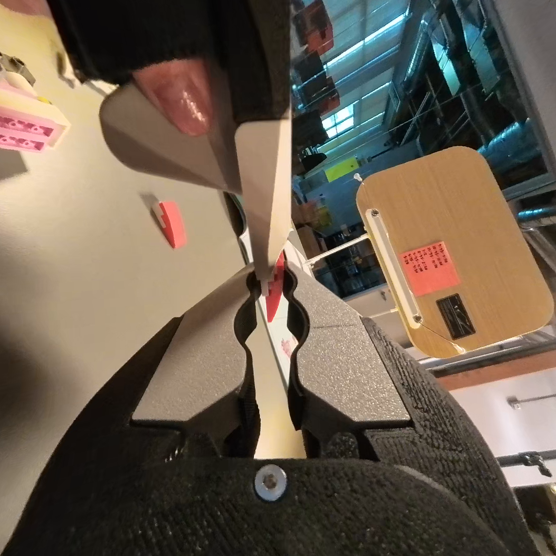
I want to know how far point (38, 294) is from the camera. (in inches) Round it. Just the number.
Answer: 4
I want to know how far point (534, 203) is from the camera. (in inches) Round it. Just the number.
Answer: 117
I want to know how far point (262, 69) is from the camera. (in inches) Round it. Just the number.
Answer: 3
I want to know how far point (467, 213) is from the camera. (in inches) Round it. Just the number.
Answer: 19
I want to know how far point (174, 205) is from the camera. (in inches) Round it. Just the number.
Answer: 8
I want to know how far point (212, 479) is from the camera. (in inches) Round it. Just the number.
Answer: 2
